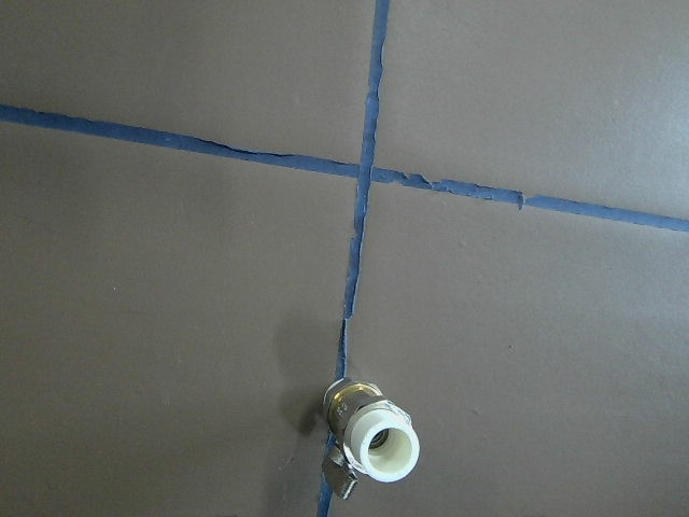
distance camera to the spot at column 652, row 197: 41.2 centimeters
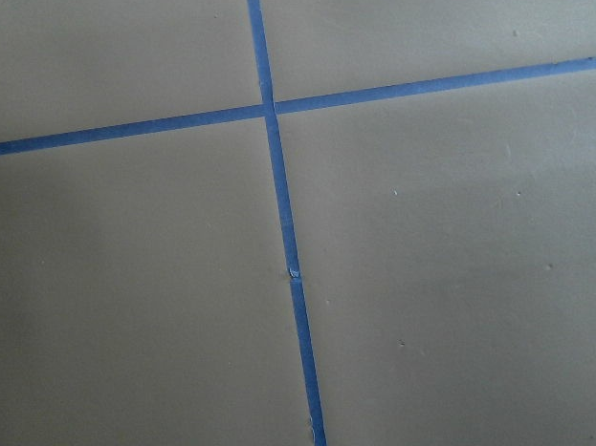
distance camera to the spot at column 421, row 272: 35.8 centimeters
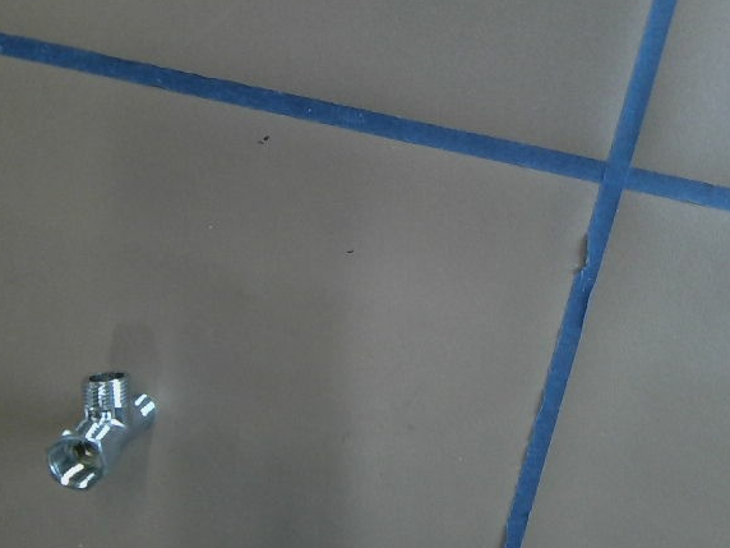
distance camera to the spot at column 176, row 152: 27.4 centimeters
